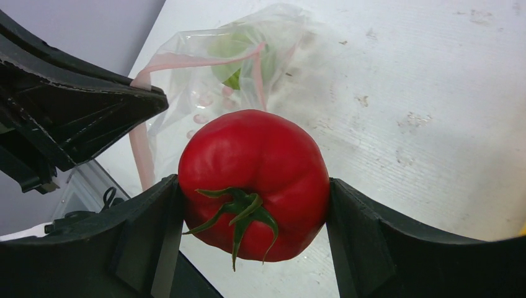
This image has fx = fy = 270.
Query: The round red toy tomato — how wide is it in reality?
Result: 6.7 cm.
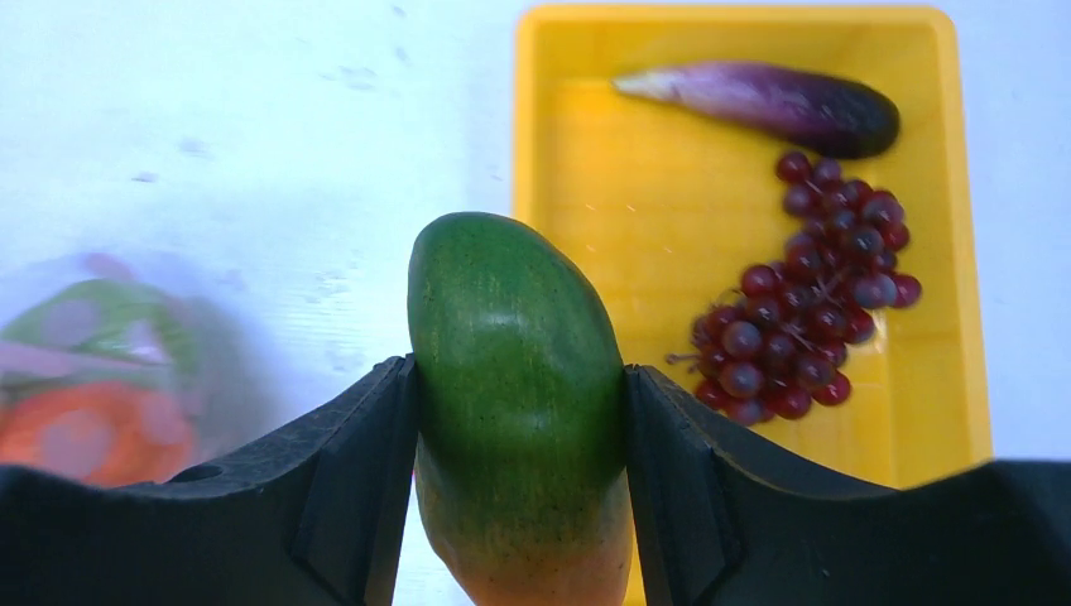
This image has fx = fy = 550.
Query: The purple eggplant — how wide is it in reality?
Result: 3.9 cm.
